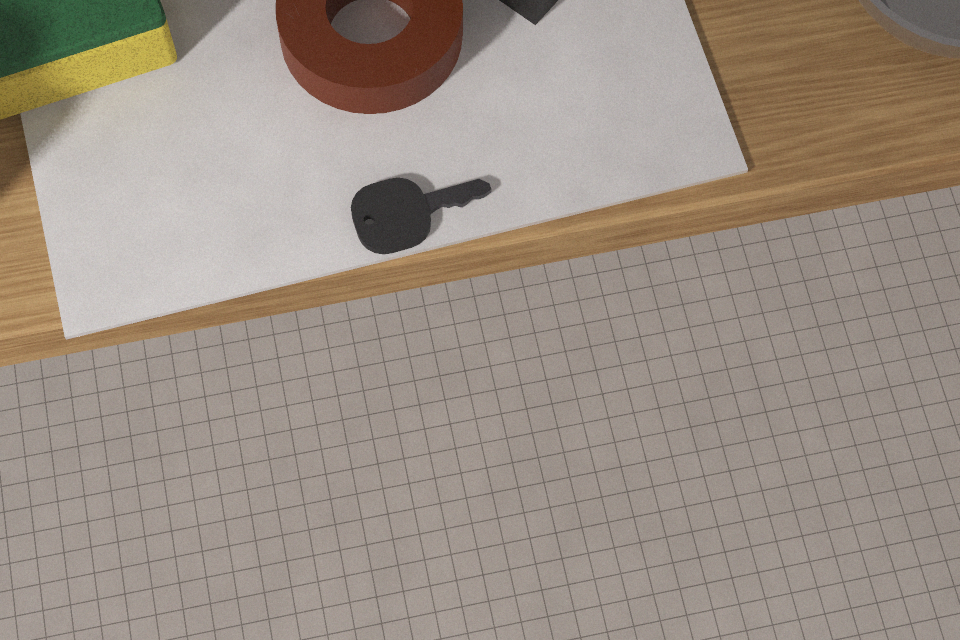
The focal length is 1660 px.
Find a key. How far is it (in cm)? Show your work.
Position in the image: (405, 211)
Edge pixels: (355, 226), (490, 187)
Apparent size = √((490 − 355)² + (226 − 187)²) = 141 px
Physical size ≈ 5.1 cm
Depth = focal length × physical size / apparent size = 1660 × 5.1 / 141 = 60.0 cm
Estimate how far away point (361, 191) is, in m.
0.597
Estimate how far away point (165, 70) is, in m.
0.618
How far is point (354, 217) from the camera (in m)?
0.593
